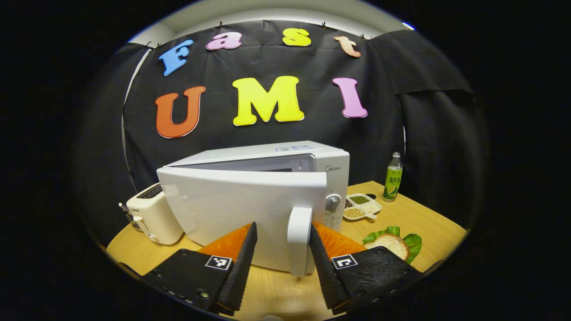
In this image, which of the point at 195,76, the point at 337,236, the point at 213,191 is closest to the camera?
the point at 337,236

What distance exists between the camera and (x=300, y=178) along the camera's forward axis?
141 mm

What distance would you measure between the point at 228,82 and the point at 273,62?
27.4 centimetres

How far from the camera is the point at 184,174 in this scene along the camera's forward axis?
0.171 meters

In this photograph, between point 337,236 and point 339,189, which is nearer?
point 337,236

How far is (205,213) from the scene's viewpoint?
0.591ft

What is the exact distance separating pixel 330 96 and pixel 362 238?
2.389 ft

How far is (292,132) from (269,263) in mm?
611

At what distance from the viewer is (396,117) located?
0.644 metres

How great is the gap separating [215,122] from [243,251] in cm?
64.7

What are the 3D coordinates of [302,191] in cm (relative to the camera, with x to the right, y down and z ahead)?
(1.7, 3.2, 13.4)

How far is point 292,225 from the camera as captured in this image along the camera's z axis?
120mm

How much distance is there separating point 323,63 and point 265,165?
0.792 m

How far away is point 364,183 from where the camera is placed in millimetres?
608

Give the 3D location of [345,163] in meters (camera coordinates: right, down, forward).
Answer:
(0.115, 0.003, 0.255)

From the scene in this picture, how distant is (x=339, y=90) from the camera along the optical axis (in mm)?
657

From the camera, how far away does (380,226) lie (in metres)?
0.299

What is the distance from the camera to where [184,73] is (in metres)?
0.474

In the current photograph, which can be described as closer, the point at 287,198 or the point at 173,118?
the point at 287,198

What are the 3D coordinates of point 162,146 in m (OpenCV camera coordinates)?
(-0.608, -0.094, 0.512)

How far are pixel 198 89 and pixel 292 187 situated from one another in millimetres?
733

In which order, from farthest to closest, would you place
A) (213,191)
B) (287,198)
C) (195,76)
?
(195,76)
(213,191)
(287,198)

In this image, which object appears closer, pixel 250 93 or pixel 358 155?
pixel 250 93
